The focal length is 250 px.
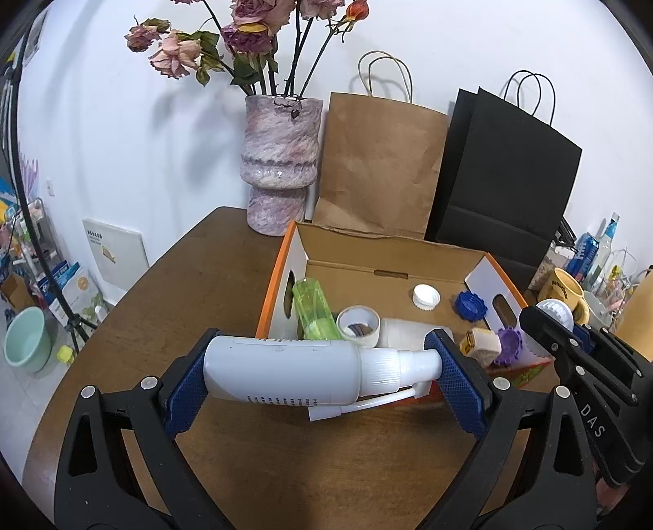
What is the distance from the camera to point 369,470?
0.153 meters

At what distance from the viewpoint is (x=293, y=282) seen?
287 mm

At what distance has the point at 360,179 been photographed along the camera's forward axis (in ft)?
1.308

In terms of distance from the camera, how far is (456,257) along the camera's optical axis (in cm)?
36.3

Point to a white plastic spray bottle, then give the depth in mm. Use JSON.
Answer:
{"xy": [294, 373], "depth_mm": 81}

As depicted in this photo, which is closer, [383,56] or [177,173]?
[383,56]

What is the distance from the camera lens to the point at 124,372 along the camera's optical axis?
179 millimetres

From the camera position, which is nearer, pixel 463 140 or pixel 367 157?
pixel 463 140

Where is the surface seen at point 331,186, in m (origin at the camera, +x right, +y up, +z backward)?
(0.011, 0.126, -0.425)

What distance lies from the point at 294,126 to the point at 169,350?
32.6 centimetres

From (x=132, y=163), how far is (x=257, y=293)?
56.7 centimetres

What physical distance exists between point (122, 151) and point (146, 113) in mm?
153

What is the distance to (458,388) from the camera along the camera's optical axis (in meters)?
0.072

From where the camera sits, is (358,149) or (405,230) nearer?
(358,149)

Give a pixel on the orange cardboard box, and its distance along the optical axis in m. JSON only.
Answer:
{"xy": [282, 277], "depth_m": 0.249}

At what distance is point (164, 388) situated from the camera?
0.201 feet

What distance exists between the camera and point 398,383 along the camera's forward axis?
0.086 metres

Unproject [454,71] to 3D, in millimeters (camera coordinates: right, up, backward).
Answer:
(230, 332, -307)

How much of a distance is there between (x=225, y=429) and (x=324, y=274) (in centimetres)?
24.4
